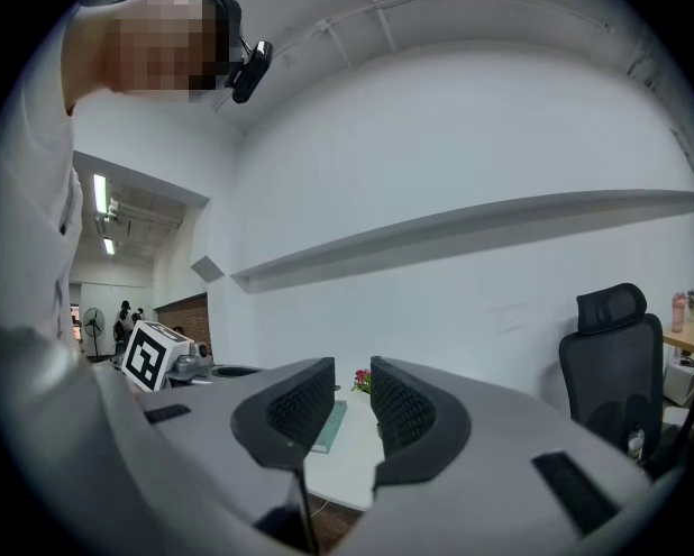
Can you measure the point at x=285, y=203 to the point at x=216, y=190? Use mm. about 769 mm
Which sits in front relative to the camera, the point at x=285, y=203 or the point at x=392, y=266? the point at x=392, y=266
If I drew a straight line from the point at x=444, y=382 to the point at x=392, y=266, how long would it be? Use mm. about 732 mm
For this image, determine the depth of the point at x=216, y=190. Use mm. about 1073 mm
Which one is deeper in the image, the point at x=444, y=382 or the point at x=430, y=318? the point at x=430, y=318
